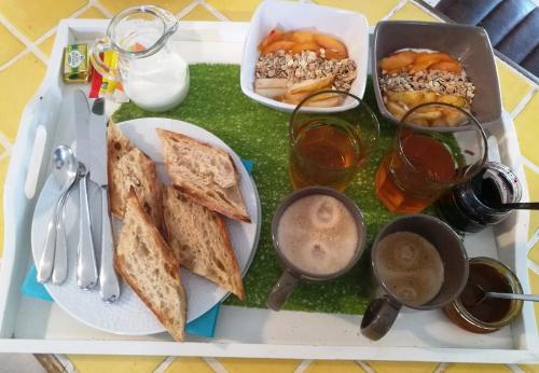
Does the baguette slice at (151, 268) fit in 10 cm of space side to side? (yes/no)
Yes
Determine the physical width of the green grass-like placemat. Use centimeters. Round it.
29 cm or so.
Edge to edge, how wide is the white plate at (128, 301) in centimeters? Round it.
Best guess: 23 cm.
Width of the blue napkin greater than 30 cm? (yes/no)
No
